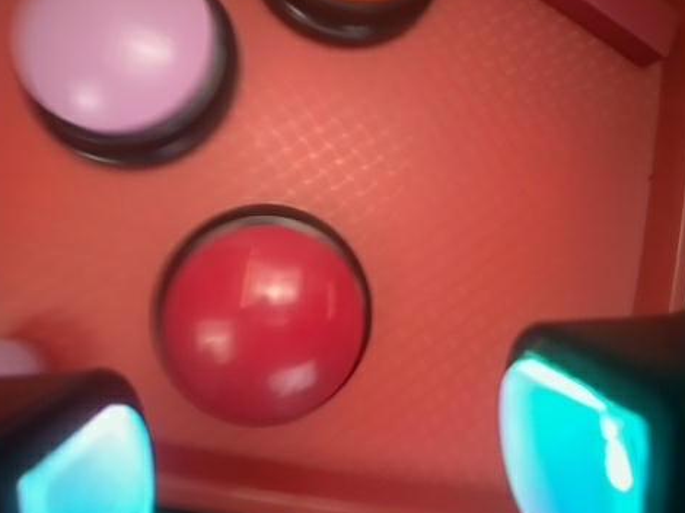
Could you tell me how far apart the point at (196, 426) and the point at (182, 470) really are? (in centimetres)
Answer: 2 cm
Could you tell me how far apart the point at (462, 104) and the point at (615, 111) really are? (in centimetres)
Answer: 8 cm
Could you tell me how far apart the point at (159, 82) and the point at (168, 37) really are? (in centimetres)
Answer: 2 cm
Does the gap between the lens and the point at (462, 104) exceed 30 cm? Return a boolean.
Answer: False
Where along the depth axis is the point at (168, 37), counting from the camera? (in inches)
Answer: The camera is 7 in from the point at (168, 37).
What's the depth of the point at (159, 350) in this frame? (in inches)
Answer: It's roughly 7 in from the lens.
